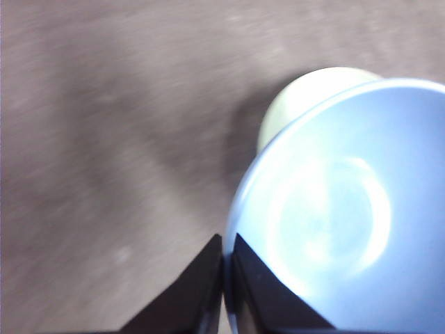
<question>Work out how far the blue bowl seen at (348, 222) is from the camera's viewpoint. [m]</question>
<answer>about 0.170 m</answer>
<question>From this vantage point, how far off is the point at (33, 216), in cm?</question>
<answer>about 24.8 cm</answer>
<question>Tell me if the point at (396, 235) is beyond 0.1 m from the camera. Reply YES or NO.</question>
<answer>YES</answer>
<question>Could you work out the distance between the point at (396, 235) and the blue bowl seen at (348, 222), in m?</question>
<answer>about 0.025 m</answer>
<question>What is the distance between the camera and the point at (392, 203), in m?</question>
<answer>about 0.169 m</answer>
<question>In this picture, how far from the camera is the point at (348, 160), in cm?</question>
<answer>about 16.3 cm</answer>
